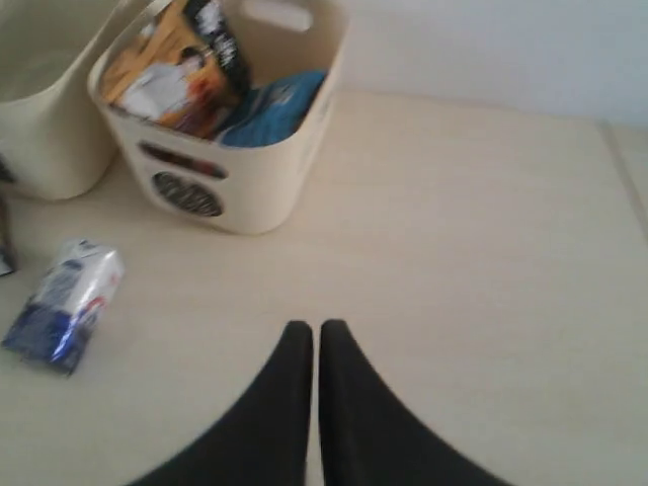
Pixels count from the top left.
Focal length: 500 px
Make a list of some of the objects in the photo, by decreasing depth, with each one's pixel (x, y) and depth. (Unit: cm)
1. blue and white package: [269, 114]; 45.1 cm
2. white plastic bin: [56, 144]; 42.9 cm
3. orange snack bag: [186, 66]; 42.7 cm
4. white plastic bin: [237, 190]; 41.8 cm
5. blue and white package: [55, 327]; 37.7 cm

